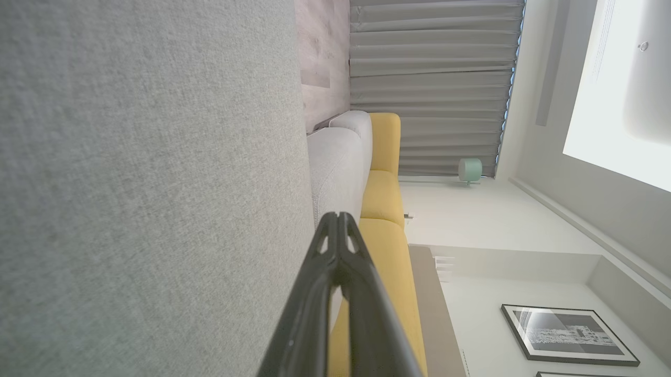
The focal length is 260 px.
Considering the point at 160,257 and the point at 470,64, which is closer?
the point at 160,257

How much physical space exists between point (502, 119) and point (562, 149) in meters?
0.866

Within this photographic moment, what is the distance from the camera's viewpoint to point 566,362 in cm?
133.7

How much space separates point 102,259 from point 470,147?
3.954 metres

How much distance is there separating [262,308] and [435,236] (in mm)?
2127

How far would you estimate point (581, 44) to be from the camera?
7.710 ft

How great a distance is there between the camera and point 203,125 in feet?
0.487

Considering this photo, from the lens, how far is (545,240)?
2.023 meters

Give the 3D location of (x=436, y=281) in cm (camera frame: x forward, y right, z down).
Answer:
(163.5, 64.9, 52.8)

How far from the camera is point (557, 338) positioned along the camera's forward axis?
1.471 meters

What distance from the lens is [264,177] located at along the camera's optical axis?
224mm

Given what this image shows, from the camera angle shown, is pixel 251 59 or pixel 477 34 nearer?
pixel 251 59

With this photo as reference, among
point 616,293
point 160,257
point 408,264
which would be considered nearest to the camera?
point 160,257

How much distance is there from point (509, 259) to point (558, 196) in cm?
131.8

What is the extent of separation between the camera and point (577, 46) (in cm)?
239.5

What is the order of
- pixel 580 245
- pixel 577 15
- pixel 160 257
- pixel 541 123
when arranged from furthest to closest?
pixel 541 123, pixel 577 15, pixel 580 245, pixel 160 257

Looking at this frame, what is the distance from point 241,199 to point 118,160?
0.092 metres

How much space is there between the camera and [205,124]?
0.150 meters

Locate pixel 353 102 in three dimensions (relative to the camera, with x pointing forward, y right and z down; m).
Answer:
(3.486, 0.252, -1.329)

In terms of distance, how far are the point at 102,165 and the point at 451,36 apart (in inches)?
150.01

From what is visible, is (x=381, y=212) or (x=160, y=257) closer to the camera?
(x=160, y=257)

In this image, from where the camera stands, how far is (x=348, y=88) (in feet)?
10.633

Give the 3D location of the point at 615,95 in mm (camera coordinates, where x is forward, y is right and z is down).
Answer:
(2014, 2358, -883)
